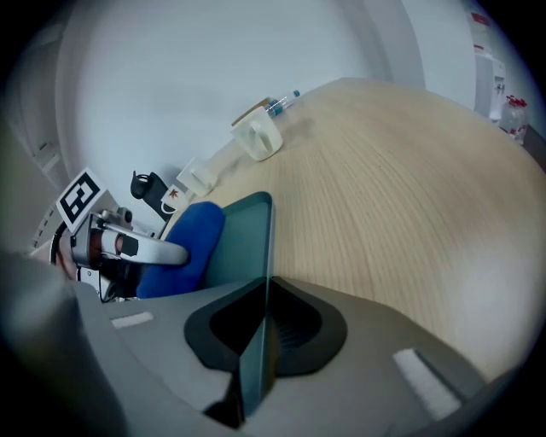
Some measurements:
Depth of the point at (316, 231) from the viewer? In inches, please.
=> Looks like 4.5 in.
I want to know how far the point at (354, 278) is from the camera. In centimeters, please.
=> That's 7.7 cm.
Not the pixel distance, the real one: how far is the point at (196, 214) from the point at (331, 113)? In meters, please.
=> That's roughly 0.335 m.
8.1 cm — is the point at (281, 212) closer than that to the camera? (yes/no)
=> no
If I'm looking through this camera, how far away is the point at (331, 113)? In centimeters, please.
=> 22.7 cm, roughly.
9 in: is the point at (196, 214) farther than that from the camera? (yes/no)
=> no
